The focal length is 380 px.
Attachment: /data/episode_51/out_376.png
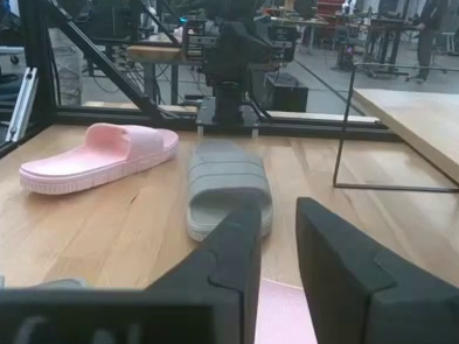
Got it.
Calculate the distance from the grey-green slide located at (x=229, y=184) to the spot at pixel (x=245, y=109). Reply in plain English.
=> The direct distance between the grey-green slide located at (x=229, y=184) and the spot at pixel (x=245, y=109) works out to 37 cm.
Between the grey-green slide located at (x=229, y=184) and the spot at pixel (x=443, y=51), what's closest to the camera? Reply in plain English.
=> Between the grey-green slide located at (x=229, y=184) and the spot at pixel (x=443, y=51), the one more in the foreground is the grey-green slide located at (x=229, y=184).
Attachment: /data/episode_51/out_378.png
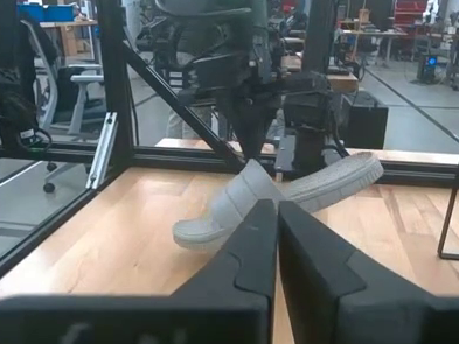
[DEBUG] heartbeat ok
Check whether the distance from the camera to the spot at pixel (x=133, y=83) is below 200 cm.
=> Yes.
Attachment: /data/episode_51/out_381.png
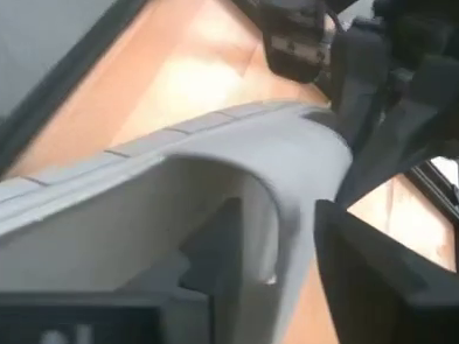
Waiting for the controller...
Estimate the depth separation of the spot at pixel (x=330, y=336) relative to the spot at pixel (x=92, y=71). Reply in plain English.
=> The difference in camera distance, the spot at pixel (x=330, y=336) minus the spot at pixel (x=92, y=71), is 9 cm.
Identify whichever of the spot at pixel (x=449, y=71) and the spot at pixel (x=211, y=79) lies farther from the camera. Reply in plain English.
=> Ranking the spot at pixel (x=449, y=71) and the spot at pixel (x=211, y=79) by depth, the farther comes out as the spot at pixel (x=211, y=79).
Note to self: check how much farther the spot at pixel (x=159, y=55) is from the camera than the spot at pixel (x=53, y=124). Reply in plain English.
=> Subtracting the depth of the spot at pixel (x=53, y=124) from that of the spot at pixel (x=159, y=55) gives 9 cm.
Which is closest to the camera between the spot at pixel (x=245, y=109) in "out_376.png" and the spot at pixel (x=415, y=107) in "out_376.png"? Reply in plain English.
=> In the depth comparison of the spot at pixel (x=245, y=109) in "out_376.png" and the spot at pixel (x=415, y=107) in "out_376.png", the closer one is the spot at pixel (x=415, y=107) in "out_376.png".
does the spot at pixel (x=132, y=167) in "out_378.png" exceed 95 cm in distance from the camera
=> No.
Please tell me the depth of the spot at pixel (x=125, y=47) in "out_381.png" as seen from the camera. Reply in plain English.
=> The estimated depth of the spot at pixel (x=125, y=47) in "out_381.png" from the camera is 38 cm.
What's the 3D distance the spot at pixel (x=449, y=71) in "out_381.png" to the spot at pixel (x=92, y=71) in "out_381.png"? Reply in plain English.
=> The distance from the spot at pixel (x=449, y=71) in "out_381.png" to the spot at pixel (x=92, y=71) in "out_381.png" is 30 cm.
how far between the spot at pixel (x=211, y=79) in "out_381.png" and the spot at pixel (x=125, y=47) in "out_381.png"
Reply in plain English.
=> Taking depth into account, the spot at pixel (x=211, y=79) in "out_381.png" and the spot at pixel (x=125, y=47) in "out_381.png" are 10 cm apart.
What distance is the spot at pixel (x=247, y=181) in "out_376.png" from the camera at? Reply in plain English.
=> The camera is separated from the spot at pixel (x=247, y=181) in "out_376.png" by 44 cm.
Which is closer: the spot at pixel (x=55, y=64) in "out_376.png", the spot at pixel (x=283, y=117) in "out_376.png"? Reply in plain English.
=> Out of the spot at pixel (x=55, y=64) in "out_376.png" and the spot at pixel (x=283, y=117) in "out_376.png", closest to the camera is the spot at pixel (x=55, y=64) in "out_376.png".
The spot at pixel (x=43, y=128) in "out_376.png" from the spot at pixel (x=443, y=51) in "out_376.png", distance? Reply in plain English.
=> The distance of the spot at pixel (x=43, y=128) in "out_376.png" from the spot at pixel (x=443, y=51) in "out_376.png" is about 492 cm.
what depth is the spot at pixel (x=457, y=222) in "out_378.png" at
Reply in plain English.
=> The picture puts the spot at pixel (x=457, y=222) in "out_378.png" at a depth of 54 cm.
